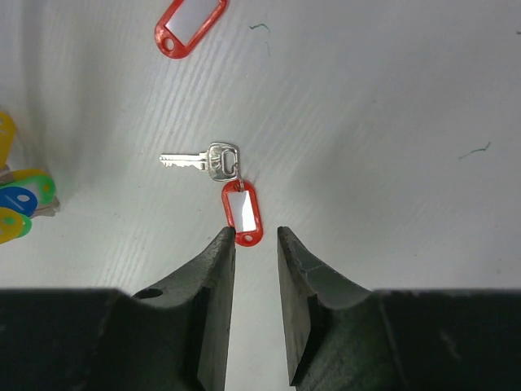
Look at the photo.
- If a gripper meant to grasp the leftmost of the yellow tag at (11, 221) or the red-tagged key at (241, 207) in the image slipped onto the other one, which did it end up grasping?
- the red-tagged key
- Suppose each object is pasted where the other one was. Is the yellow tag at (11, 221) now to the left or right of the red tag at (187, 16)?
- right
